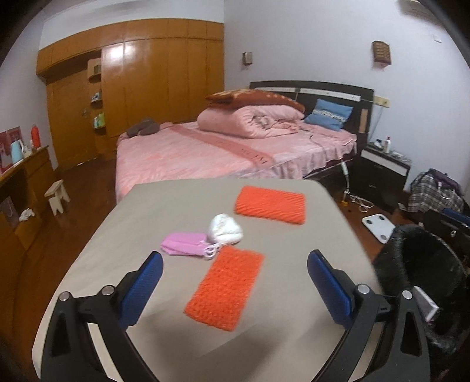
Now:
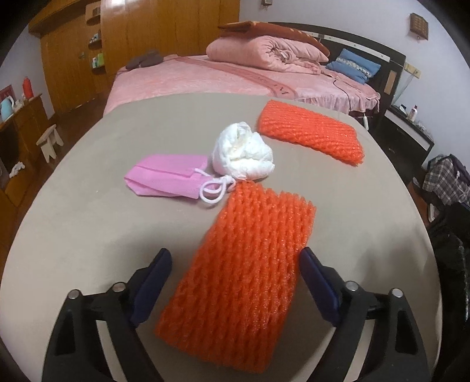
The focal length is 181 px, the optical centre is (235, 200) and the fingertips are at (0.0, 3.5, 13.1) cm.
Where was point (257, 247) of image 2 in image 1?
[230, 276]
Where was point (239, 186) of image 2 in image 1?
[222, 249]
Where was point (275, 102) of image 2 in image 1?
[247, 188]
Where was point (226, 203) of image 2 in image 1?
[216, 257]
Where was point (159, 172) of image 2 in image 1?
[180, 242]
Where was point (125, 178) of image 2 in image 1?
[161, 245]
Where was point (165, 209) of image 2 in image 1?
[185, 262]
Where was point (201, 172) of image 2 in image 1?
[203, 242]
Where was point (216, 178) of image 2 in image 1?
[211, 245]
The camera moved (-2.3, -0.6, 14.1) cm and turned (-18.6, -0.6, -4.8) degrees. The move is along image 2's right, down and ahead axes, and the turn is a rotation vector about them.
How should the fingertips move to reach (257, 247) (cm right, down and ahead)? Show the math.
Match in image 1: (230, 276)
Lens distortion: too large to triangulate
Depth ≈ 11.0 cm
Right of the camera = (x - centre x) · depth / focal length = (257 - 235) · 11.0 / 181 = 1.3 cm
Down from the camera = (y - centre y) · depth / focal length = (247 - 200) · 11.0 / 181 = 2.9 cm
Offset = (right, down, depth) - fingertips = (1.3, 2.9, 11.0) - (0.0, 3.5, 13.1) = (1.3, -0.6, -2.1) cm
Would the fingertips close on that exact spot? maybe
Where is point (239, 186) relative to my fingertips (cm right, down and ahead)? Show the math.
Match in image 1: (222, 249)
Lens distortion: too large to triangulate
Depth ≈ 14.1 cm
Right of the camera = (x - centre x) · depth / focal length = (239 - 235) · 14.1 / 181 = 0.3 cm
Down from the camera = (y - centre y) · depth / focal length = (186 - 200) · 14.1 / 181 = -1.1 cm
Offset = (right, down, depth) - fingertips = (0.3, -1.1, 14.1) - (0.0, 3.5, 13.1) = (0.3, -4.6, 1.0) cm
Would the fingertips close on that exact spot? no
